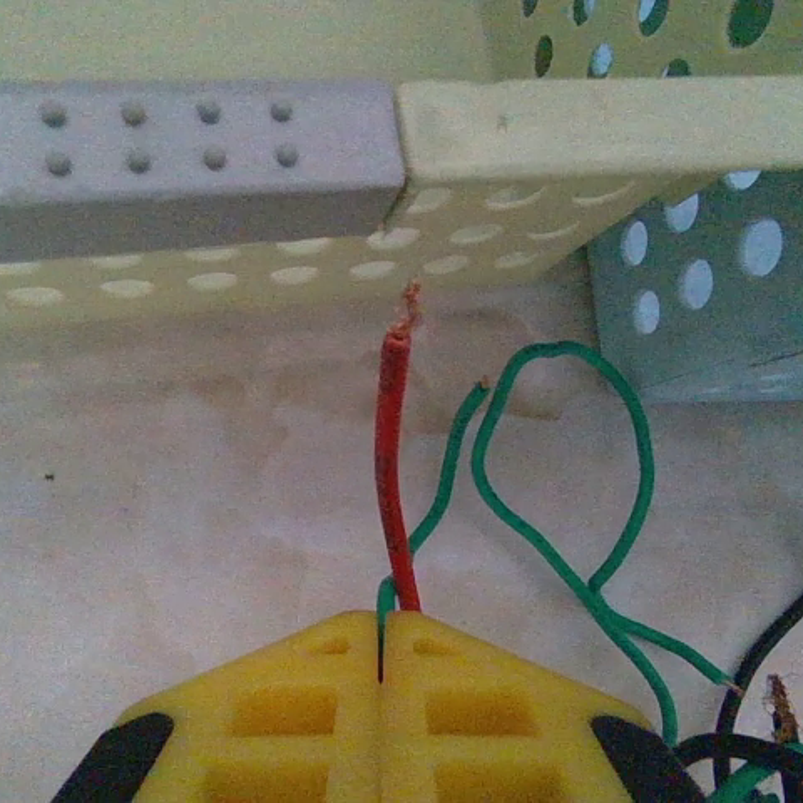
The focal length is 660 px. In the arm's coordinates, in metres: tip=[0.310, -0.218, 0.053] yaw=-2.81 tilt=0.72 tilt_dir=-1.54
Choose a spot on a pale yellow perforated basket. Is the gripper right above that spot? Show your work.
Pale yellow perforated basket: at (526, 163)
Going straight down, the gripper lands at: (329, 621)
Error right in the image ≈ 0.003 m
Error up in the image ≈ 0.051 m
Image right, in the arm's axes = (cos(yaw), sin(yaw)) = (cos(-2.81), sin(-2.81)) = (-0.946, -0.326)
Image up, in the arm's axes = (-sin(yaw), cos(yaw)) = (0.326, -0.946)
Move = error right × image right + error up × image up = 0.003 × (-0.946, -0.326) + 0.051 × (0.326, -0.946) = (0.014, -0.049) m
Goal = tip + move = (0.310, -0.218) + (0.014, -0.049) = (0.324, -0.267) m
Length of the move = √(0.014² + (-0.049)²) = 0.051 m
Lined up (within 0.02 m)? 0.051 ≥ 0.02, so no
